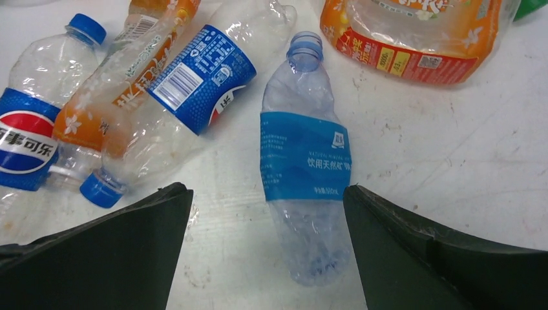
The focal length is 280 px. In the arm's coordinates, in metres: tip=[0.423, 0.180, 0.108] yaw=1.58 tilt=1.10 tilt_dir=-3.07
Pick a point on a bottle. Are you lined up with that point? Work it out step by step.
Bottle: pixel (305, 146)
Spot straight below the gripper: (273, 194)
Offset right in the picture ≈ 0.021 m
Offset up in the picture ≈ 0.036 m
Picture right, in the arm's axes = (cos(yaw), sin(yaw)) = (cos(1.58), sin(1.58)) = (-0.009, 1.000)
Picture up, in the arm's axes = (-sin(yaw), cos(yaw)) = (-1.000, -0.009)
Move = offset right × picture right + offset up × picture up = 0.021 × (-0.009, 1.000) + 0.036 × (-1.000, -0.009) = (-0.036, 0.021) m
Target = tip + move = (0.423, 0.180) + (-0.036, 0.021) = (0.387, 0.201) m
Length of the move = √((-0.036)² + 0.021²) = 0.042 m
Lined up (within 0.02 m)? 0.042 ≥ 0.02, so no
